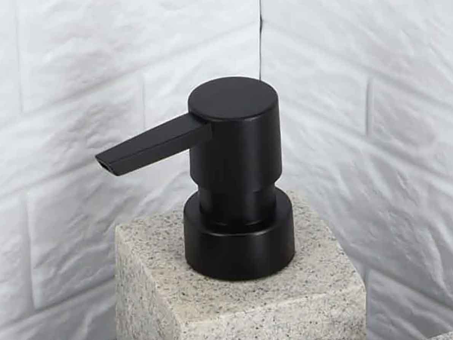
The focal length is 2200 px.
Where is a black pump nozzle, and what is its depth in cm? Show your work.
Location: (224, 178)
Opposite edges: (197, 87), (255, 277)
Span in the image = √((255 - 197)² + (277 - 87)²) = 199 px
Actual span ≈ 6.2 cm
Distance = focal length · actual span / span in the image = 2200 · 6.2 / 199 = 68.5 cm
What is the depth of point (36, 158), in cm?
75.7
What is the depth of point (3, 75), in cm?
73.2
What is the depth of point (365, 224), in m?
0.81
